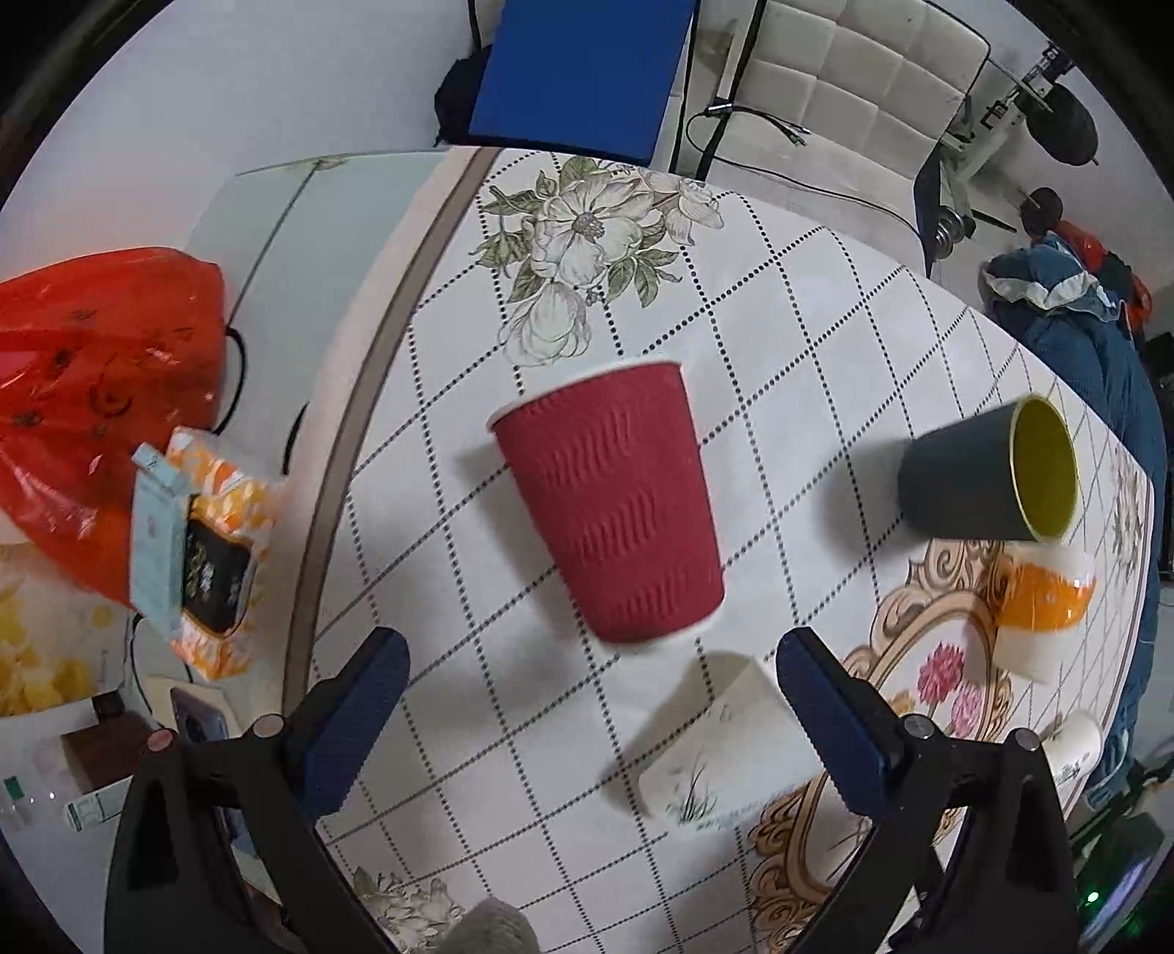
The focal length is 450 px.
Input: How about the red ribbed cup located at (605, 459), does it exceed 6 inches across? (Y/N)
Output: N
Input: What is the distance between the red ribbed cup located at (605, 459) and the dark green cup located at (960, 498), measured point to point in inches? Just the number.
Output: 7
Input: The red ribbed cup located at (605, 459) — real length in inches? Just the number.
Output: 4
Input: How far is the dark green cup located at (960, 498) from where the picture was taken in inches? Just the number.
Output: 7
